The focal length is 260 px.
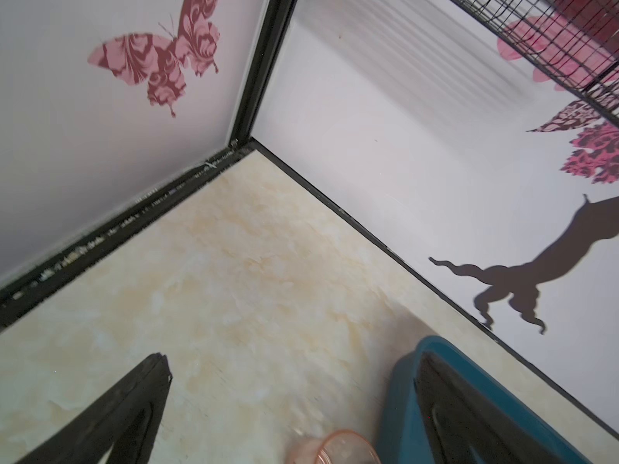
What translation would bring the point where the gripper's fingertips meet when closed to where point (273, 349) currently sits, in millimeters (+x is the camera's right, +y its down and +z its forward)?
(-38, 90, 231)

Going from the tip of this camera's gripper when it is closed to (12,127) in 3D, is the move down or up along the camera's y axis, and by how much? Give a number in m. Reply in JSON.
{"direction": "up", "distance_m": 0.127}

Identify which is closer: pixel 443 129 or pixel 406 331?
pixel 443 129

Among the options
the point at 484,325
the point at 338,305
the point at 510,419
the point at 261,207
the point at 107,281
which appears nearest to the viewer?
the point at 510,419

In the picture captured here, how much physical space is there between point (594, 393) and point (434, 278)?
14.85 inches

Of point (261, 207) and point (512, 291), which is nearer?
point (261, 207)

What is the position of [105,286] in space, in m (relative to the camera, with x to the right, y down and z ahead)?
(-0.224, 0.056, 0.267)

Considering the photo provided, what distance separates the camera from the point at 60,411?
208 mm

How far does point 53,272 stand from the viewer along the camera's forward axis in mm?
271

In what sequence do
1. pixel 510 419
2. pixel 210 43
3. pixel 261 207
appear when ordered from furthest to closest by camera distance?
pixel 261 207 → pixel 210 43 → pixel 510 419

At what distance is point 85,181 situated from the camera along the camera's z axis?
0.925 ft

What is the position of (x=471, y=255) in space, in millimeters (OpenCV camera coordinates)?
(304, 41, 520)

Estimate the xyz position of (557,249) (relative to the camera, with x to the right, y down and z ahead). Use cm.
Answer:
(40.4, 2.6, 46.3)

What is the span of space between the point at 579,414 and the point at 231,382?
0.69 metres

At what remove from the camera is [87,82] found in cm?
22.0

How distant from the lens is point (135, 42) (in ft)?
0.78

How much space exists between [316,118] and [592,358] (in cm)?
67.4

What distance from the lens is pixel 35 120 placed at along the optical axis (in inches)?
7.90

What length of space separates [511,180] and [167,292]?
519mm

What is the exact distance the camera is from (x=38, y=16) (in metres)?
0.16

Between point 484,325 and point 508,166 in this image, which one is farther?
point 484,325

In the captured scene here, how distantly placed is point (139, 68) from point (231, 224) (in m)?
0.21

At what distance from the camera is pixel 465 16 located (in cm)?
34.2

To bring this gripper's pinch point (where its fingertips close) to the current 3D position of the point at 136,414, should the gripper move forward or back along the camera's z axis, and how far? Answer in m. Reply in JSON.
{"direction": "back", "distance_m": 0.019}

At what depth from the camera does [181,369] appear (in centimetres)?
26.7

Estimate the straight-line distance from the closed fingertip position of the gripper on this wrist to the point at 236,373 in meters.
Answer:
0.23

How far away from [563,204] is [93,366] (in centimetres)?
63.6
